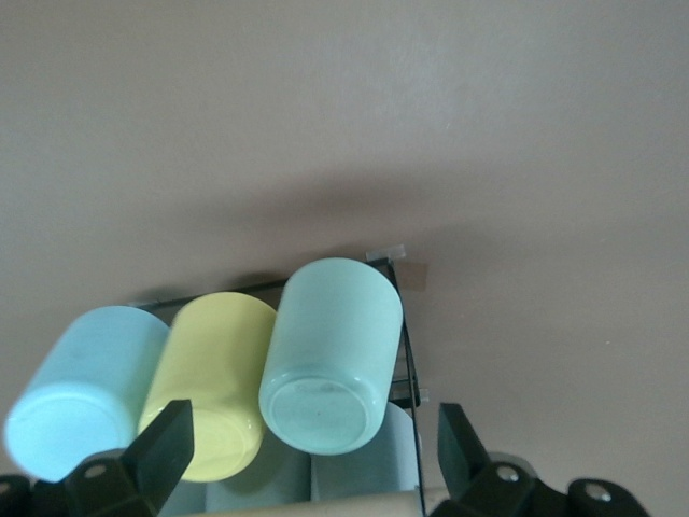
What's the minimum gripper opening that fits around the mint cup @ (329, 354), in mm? 62 mm.
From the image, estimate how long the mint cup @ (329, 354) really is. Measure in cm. 10.1 cm.
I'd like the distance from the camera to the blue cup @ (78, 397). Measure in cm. 20.3 cm.
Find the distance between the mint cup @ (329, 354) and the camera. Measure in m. 0.187 m.
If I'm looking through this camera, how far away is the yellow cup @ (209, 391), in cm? 19.3 cm.
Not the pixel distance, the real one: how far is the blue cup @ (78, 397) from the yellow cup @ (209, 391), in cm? 7.0 cm.
